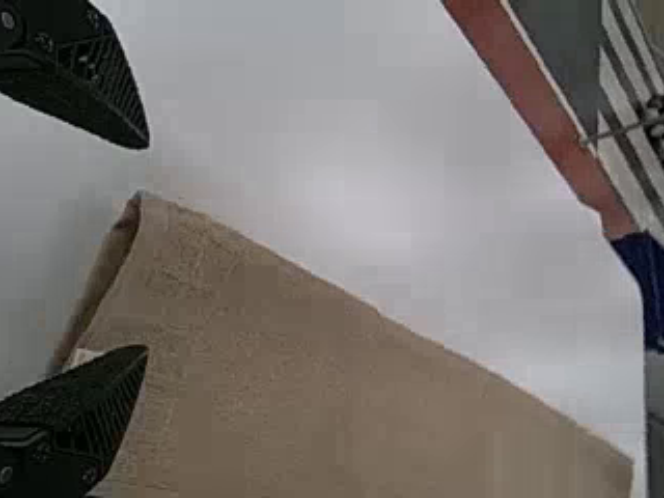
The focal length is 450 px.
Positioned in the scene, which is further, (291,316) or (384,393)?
(384,393)

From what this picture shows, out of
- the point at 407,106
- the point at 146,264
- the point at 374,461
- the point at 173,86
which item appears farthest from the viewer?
the point at 407,106

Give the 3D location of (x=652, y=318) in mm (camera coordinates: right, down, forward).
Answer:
(1467, 319, 2080)

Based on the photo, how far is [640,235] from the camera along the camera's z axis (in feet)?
7.14

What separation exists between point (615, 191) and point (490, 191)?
158.04 inches

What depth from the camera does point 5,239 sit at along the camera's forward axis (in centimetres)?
22.1

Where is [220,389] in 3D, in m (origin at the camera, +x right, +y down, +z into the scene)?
(-0.072, 0.091, 0.288)

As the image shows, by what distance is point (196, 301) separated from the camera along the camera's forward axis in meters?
0.28

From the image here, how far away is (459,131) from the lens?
0.55 m

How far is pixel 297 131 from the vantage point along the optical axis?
0.37m

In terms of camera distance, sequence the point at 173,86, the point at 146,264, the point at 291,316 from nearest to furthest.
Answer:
the point at 146,264, the point at 173,86, the point at 291,316

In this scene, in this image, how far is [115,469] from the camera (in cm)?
24.0

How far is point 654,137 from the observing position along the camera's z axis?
5.04 meters

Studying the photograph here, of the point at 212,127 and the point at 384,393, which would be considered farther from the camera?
the point at 384,393

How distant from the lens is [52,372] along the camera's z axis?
0.23m

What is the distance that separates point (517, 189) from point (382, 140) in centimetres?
28.2

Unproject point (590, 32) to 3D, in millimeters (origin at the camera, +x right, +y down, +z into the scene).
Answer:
(2371, -1993, 4142)

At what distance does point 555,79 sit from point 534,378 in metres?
3.38

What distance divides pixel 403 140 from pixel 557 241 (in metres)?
0.37

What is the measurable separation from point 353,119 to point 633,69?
5.95 m

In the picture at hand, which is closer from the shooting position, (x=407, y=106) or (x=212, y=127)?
(x=212, y=127)

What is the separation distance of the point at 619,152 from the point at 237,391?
15.592 ft

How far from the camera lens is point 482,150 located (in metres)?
0.58
